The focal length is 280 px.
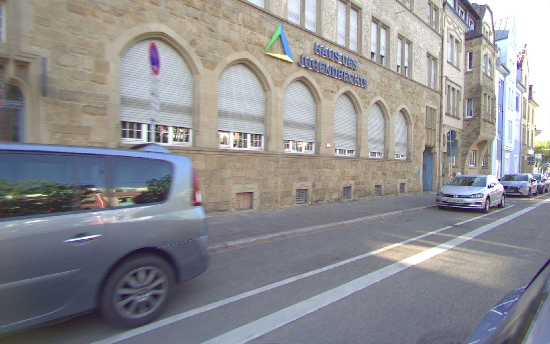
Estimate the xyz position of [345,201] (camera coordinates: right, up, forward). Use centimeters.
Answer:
(317, -136, 1218)

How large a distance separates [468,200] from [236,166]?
8805mm

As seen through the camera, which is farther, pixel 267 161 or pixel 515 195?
pixel 515 195

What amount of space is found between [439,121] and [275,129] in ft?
48.2

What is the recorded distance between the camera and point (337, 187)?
39.8 feet

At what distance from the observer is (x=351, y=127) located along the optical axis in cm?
1322

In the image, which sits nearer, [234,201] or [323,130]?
[234,201]

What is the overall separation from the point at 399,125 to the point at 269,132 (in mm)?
9780

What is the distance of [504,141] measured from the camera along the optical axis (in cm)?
2981

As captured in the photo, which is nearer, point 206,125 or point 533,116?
point 206,125

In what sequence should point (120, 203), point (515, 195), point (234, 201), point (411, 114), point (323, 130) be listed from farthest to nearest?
point (515, 195) > point (411, 114) > point (323, 130) > point (234, 201) > point (120, 203)

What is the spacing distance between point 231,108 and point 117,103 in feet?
10.9

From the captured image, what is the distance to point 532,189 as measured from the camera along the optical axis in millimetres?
17294

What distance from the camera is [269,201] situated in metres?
9.78

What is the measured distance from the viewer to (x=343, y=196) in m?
12.4

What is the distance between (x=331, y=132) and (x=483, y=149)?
2016 cm

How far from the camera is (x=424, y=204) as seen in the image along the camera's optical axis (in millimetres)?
12095

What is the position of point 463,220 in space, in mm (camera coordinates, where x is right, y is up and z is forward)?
(5934, -1533, 8770)

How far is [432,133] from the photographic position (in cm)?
1870

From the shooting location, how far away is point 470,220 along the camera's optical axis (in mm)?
8620

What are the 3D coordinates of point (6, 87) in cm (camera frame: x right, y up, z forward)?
(-536, 159, 576)

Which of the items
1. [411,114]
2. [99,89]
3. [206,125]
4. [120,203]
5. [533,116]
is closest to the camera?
[120,203]

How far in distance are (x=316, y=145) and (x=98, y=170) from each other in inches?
378
